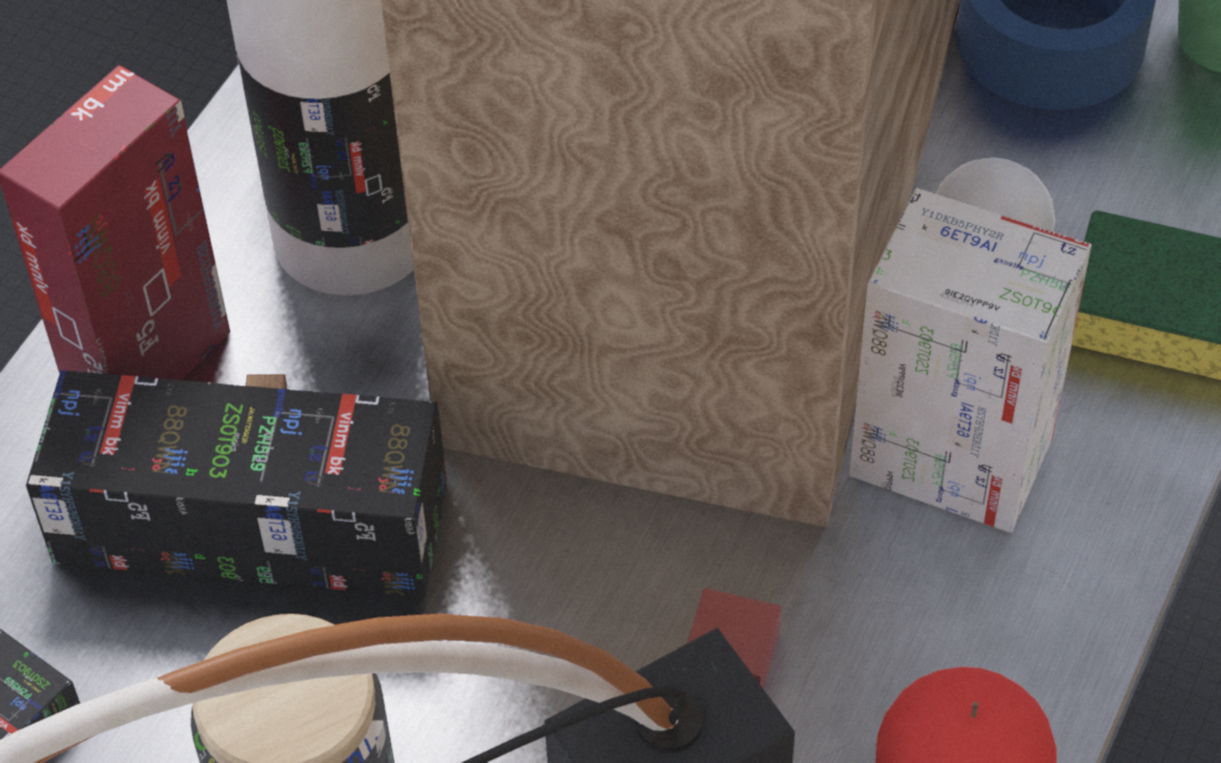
### Measure the straight-line distance from the box at (x=118, y=235) to the spot at pixel (x=1085, y=708). I need it in centimeters.
52 cm.

### Compute the depth of the box at (x=118, y=235) in camera coordinates. I need it in centimeters.
128 cm.

### Tell me how far into the scene the spot at pixel (x=1107, y=464) sits, measured from the camera. I need it in centimeters.
135 cm.

### does the camera sit more than 90 cm from the spot at pixel (x=991, y=627)
Yep.

### What's the distance to the spot at pixel (x=1085, y=708) from the camera position in centimeters?
126 cm.

### Checking: how far is the spot at pixel (x=1159, y=669) from my camera right now in centimeters?
198 cm.

